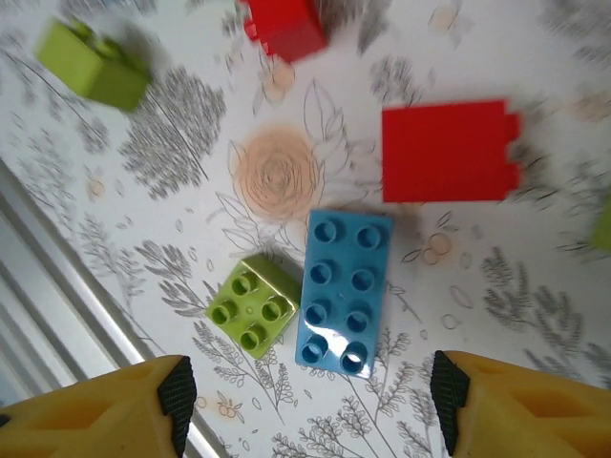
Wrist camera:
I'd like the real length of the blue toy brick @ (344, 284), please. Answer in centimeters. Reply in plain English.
Approximately 6.2cm.
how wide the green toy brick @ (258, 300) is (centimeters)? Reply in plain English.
3.0cm
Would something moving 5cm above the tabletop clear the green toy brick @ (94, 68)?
yep
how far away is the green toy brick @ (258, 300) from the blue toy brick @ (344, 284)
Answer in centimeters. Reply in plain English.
About 3.7cm apart.
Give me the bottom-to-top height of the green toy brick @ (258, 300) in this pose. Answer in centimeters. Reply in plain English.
I'd say 2.4cm.
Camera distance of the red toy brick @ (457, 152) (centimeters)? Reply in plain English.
11.7cm.
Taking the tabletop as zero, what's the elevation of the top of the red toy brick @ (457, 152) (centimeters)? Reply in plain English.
It reaches 3.2cm.
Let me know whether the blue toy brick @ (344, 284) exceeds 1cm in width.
yep
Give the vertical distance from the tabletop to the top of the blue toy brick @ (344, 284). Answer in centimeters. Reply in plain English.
Its top is 2.4cm up.
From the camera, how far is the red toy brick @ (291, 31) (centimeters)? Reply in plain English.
About 13.4cm.
